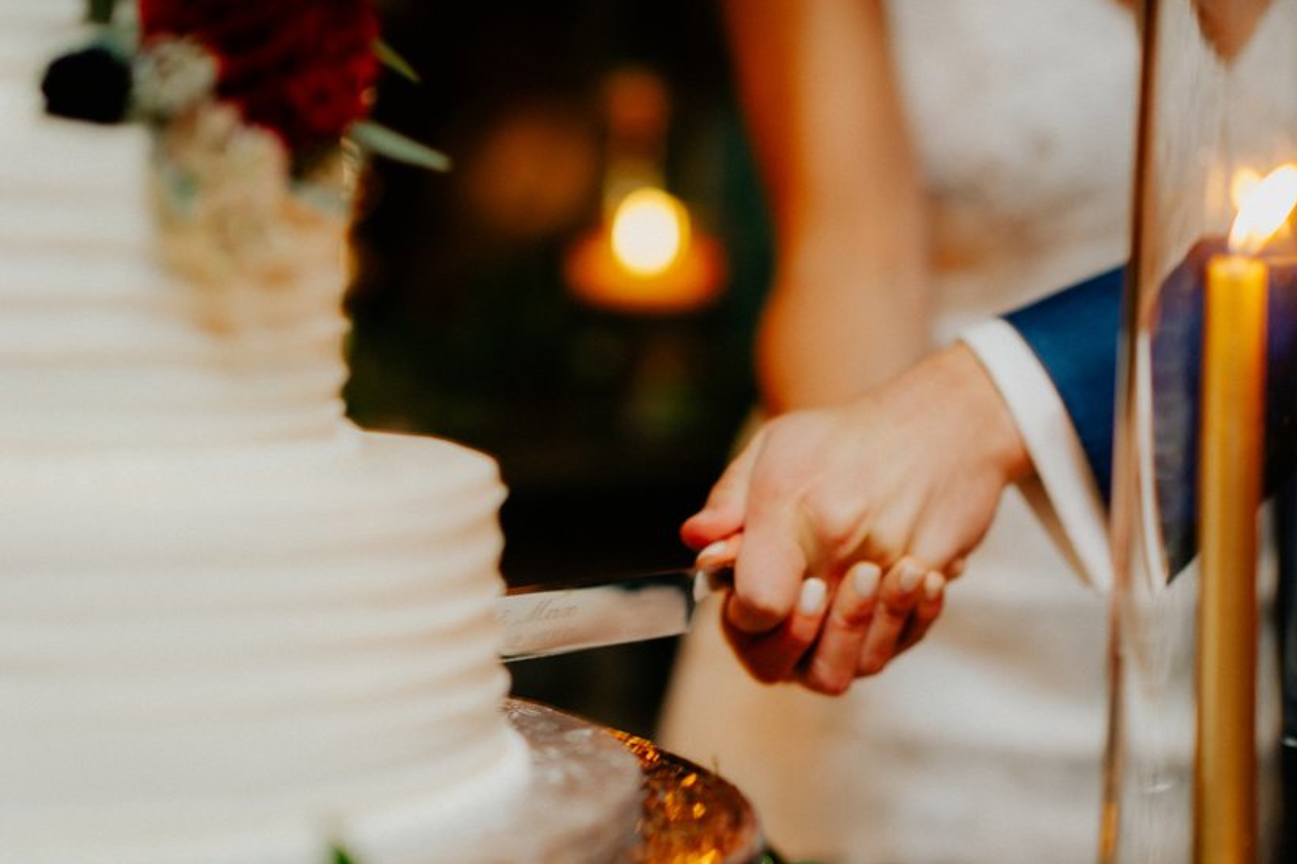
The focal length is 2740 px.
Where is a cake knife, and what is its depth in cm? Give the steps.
Position in the image: (601, 611)
Edge pixels: (500, 630), (729, 584)
Apparent size = √((729 − 500)² + (630 − 584)²) = 234 px
True size ≈ 8.2 cm
Depth = focal length × true size ÷ apparent size = 2740 × 8.2 ÷ 234 = 96.0 cm
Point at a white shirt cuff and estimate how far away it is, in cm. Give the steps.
Position in the image: (1049, 451)
Edge pixels: (992, 322), (1106, 587)
Apparent size = √((1106 − 992)² + (587 − 322)²) = 288 px
True size ≈ 11.6 cm
Depth = focal length × true size ÷ apparent size = 2740 × 11.6 ÷ 288 = 110.4 cm
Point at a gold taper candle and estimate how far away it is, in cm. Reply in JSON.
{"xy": [1229, 589], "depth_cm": 76.2}
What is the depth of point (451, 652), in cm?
79.6
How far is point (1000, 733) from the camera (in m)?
1.47
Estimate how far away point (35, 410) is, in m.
0.77
